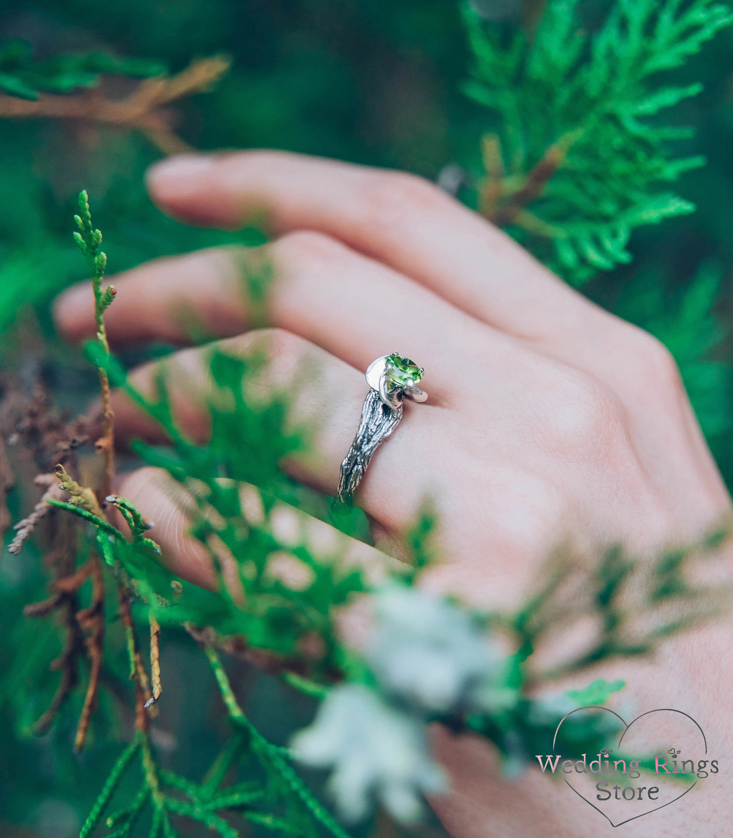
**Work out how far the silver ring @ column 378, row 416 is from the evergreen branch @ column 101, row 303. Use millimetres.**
~46 millimetres

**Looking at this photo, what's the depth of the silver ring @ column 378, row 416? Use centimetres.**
~12.9 centimetres

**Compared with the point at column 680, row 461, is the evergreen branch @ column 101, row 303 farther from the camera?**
No

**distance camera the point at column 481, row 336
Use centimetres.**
~14.2 centimetres

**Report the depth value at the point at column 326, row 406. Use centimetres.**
~13.3 centimetres

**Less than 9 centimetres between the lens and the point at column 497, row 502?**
No

